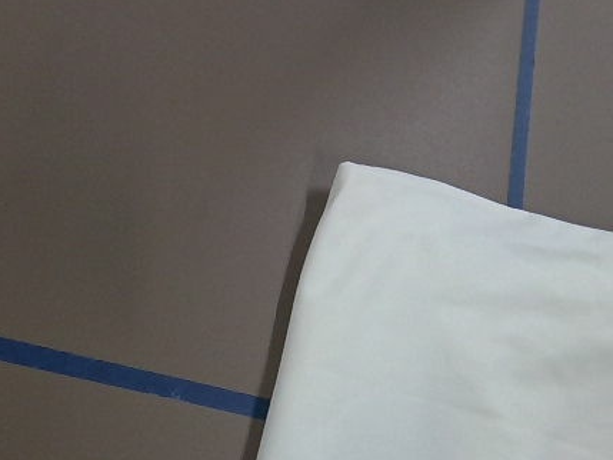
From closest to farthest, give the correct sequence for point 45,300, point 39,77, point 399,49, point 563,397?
point 45,300 → point 39,77 → point 563,397 → point 399,49

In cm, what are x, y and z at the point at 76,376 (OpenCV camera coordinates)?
(-10.3, 6.6, 28.9)

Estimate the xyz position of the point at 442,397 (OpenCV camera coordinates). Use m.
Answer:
(0.067, 0.084, 0.335)

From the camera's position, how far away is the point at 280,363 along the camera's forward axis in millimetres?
317

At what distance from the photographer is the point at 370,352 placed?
330mm

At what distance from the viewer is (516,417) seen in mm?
345

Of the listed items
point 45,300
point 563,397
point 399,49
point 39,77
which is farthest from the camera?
point 399,49

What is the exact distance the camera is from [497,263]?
37.2cm

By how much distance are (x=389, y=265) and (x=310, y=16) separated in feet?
0.492

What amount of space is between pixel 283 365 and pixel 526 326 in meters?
0.137

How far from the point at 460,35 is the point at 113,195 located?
23.3cm

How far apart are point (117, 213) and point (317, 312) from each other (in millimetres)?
110

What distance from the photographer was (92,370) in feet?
0.955

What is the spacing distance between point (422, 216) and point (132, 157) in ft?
0.514

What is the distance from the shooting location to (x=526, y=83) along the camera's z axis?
421mm

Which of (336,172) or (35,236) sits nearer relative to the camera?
(35,236)

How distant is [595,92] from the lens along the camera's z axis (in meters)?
0.436

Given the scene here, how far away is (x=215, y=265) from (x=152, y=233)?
34 millimetres

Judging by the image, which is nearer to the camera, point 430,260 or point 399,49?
point 430,260

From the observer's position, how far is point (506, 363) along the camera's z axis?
1.157ft

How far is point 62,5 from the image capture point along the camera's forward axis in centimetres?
33.9

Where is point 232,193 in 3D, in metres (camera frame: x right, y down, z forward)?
(-0.038, -0.019, 0.340)
